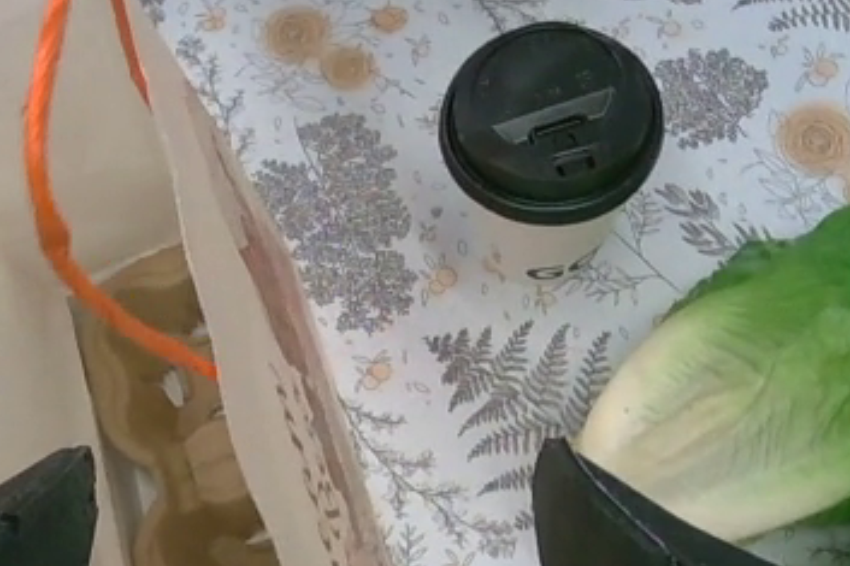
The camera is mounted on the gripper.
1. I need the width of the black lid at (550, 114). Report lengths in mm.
86 millimetres
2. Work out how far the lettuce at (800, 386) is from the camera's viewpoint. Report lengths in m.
0.350 metres
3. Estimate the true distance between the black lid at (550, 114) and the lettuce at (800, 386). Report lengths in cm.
14.1 centimetres
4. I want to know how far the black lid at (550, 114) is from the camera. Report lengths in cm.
37.7 centimetres
